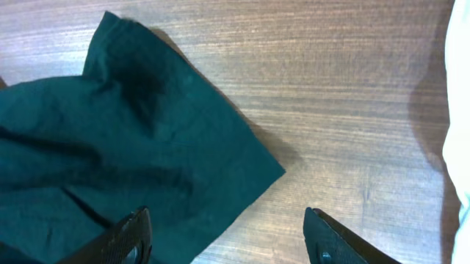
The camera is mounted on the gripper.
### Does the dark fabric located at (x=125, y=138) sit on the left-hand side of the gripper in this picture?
Yes

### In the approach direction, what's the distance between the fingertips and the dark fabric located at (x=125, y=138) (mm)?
156 mm

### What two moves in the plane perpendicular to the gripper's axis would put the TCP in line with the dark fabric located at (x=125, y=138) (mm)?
Left: 116 mm, then down: 41 mm

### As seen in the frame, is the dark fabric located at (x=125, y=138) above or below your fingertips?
Above

